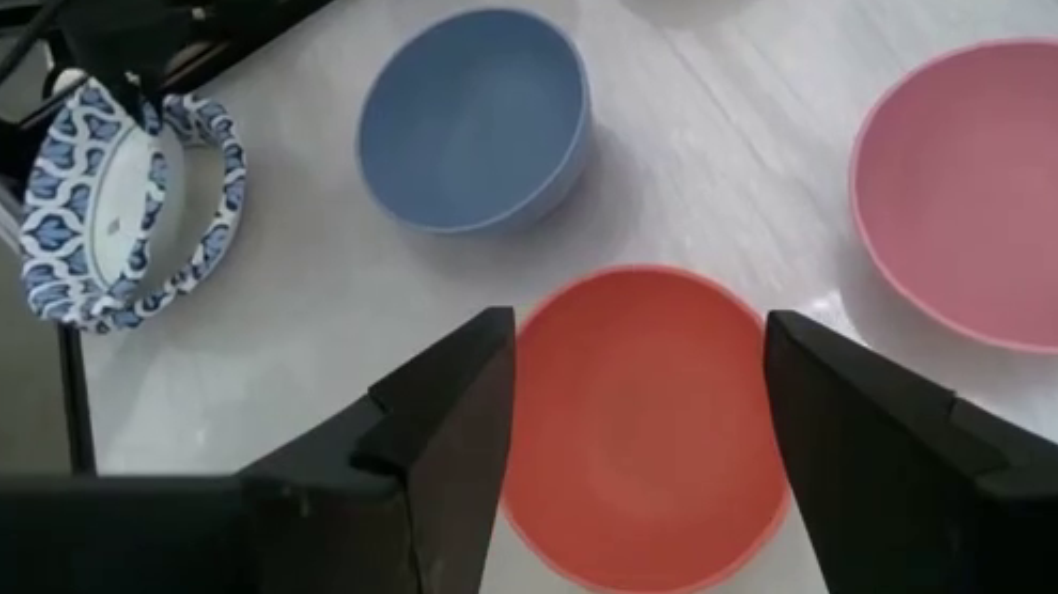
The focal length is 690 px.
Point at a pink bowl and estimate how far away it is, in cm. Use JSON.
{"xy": [1046, 186], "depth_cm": 34.5}
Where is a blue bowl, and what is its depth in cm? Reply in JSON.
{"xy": [475, 120], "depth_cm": 46.7}
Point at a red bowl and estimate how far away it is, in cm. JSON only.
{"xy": [646, 481], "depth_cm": 36.0}
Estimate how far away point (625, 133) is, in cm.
46.6
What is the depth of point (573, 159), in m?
0.388
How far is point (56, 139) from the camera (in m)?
0.529
